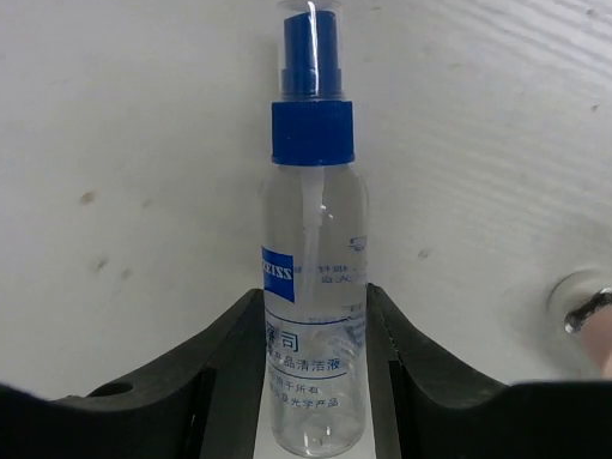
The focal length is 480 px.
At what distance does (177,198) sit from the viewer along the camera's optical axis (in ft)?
0.59

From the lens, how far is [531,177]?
0.15 meters

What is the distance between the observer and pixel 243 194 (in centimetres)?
17.4

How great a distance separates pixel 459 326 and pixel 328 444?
0.07m

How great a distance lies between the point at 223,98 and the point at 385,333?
10.5 cm

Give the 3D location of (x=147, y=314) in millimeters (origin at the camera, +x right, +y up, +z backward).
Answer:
(-64, -35, -196)

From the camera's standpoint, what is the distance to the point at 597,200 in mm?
151

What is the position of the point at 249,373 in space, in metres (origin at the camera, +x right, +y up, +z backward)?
(-0.013, -0.034, -0.113)

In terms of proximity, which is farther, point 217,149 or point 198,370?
point 217,149

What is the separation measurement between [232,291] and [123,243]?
0.05 m

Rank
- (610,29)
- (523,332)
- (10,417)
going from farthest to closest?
(523,332) → (610,29) → (10,417)

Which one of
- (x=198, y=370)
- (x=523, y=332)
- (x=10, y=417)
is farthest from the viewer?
(x=523, y=332)

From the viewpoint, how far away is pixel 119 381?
80mm

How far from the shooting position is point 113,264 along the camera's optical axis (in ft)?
0.63

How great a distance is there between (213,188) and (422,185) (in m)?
0.07

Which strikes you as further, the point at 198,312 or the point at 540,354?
the point at 198,312

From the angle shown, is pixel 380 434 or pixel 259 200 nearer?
pixel 380 434

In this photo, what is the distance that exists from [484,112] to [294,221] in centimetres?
7.6

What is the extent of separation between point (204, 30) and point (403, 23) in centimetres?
6.6

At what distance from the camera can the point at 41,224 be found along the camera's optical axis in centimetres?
19.5

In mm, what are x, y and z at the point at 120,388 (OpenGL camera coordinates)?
(-29, -25, -76)

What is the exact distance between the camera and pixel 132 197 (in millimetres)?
184

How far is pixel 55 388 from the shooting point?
21.5 cm
